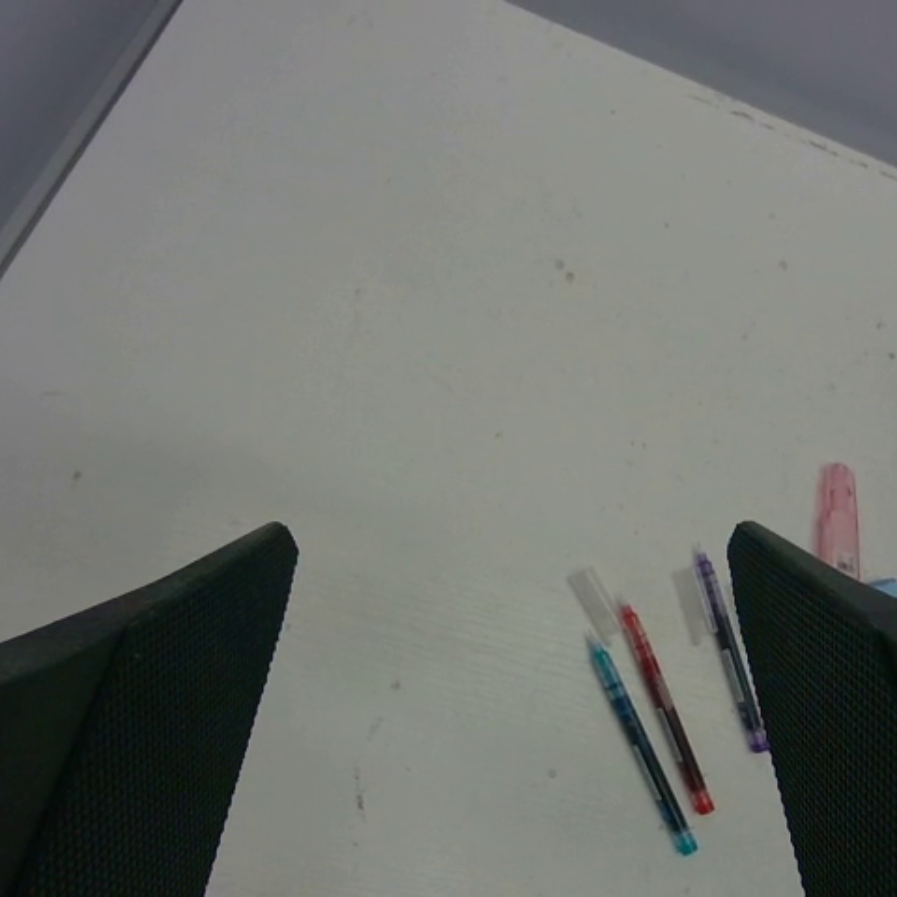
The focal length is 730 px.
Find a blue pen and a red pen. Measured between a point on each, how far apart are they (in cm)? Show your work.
Blue pen: at (608, 673), depth ~ 39.6 cm
Red pen: at (653, 677), depth ~ 40.3 cm
Difference across the image ~ 2.6 cm
Depth difference = 40.3 - 39.6 = 0.7 cm
Straight-line distance = sqrt(difference across the image**2 + depth difference**2) = sqrt(2.6**2 + 0.7**2) = 2.7 cm
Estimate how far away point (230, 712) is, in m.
0.121
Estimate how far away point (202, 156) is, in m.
0.452
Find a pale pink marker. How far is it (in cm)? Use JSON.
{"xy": [836, 494], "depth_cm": 48.6}
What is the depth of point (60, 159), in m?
0.431
